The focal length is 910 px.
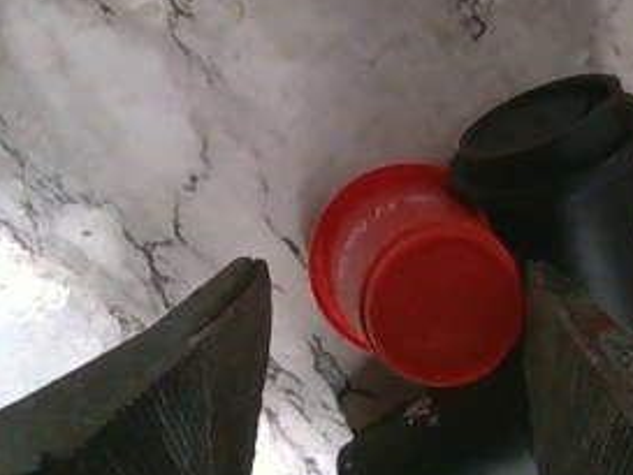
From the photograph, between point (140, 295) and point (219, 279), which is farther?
point (140, 295)

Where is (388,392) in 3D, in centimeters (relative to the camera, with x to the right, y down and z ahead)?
(1.5, 3.1, 18.2)

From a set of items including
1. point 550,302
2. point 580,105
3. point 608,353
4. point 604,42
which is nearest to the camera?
point 608,353

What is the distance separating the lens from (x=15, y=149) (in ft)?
0.561

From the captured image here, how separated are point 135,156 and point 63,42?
0.024 m

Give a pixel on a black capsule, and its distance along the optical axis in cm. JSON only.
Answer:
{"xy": [450, 466], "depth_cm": 15.4}

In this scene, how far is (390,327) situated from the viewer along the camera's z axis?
0.137 m

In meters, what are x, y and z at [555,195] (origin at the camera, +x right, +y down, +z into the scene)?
(0.039, -0.007, 0.145)

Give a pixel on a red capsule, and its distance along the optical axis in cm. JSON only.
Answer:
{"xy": [416, 274], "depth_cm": 13.6}

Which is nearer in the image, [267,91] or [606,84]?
[606,84]

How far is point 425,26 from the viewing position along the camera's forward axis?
0.549ft

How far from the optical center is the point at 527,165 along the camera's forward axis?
0.474 ft

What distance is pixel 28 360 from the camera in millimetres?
179

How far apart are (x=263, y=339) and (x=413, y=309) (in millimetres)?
23

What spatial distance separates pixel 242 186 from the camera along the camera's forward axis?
173 mm

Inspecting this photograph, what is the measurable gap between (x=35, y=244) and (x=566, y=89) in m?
0.101

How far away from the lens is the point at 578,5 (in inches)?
6.56

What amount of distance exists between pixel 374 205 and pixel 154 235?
0.146 feet

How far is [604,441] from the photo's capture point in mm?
90
